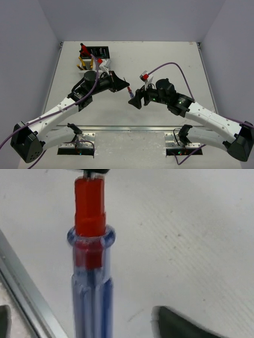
[request] How big is the gap between the gripper tips and the blue screwdriver near (90, 304)?
[reply] 16 mm
